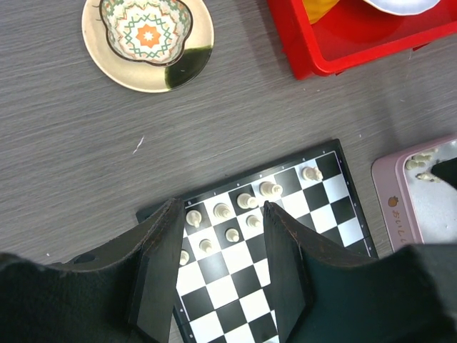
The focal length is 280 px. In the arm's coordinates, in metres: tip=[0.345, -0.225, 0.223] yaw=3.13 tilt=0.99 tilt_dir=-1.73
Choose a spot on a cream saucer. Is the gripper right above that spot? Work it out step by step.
Cream saucer: pixel (140, 76)
Spot straight below the gripper: (190, 203)
Gap right in the picture ≈ -0.061 m
Gap up in the picture ≈ 0.150 m
Picture right, in the arm's axes = (cos(yaw), sin(yaw)) = (cos(3.13), sin(3.13)) = (-1.000, 0.012)
Picture up, in the arm's axes = (-sin(yaw), cos(yaw)) = (-0.012, -1.000)
Move = gap right × picture right + gap up × picture up = -0.061 × (-1.000, 0.012) + 0.150 × (-0.012, -1.000) = (0.059, -0.151) m
Goal = tip + move = (0.345, -0.225) + (0.059, -0.151) = (0.404, -0.376) m
Distance to move = √(0.059² + (-0.151)²) = 0.162 m
Lined up (within 0.02 m)? 0.162 ≥ 0.02, so no
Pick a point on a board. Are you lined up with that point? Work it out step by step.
Board: pixel (223, 306)
Spot straight below the gripper: (190, 203)
Gap right in the picture ≈ 0.041 m
Gap up in the picture ≈ -0.125 m
Picture right, in the arm's axes = (cos(yaw), sin(yaw)) = (cos(3.13), sin(3.13)) = (-1.000, 0.012)
Picture up, in the arm's axes = (-sin(yaw), cos(yaw)) = (-0.012, -1.000)
Move = gap right × picture right + gap up × picture up = 0.041 × (-1.000, 0.012) + (-0.125) × (-0.012, -1.000) = (-0.040, 0.125) m
Goal = tip + move = (0.345, -0.225) + (-0.040, 0.125) = (0.305, -0.100) m
Distance to move = √((-0.040)² + 0.125²) = 0.131 m
Lined up (within 0.02 m)? 0.131 ≥ 0.02, so no
